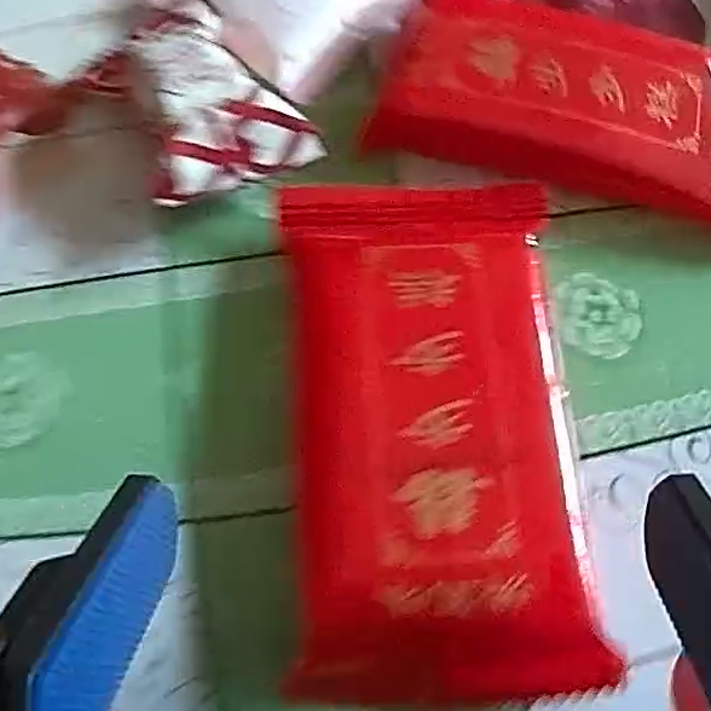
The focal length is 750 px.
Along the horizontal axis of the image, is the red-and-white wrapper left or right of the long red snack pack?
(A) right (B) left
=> B
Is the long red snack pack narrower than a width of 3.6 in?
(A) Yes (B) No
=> A
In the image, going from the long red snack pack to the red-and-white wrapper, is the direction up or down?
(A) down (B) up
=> B
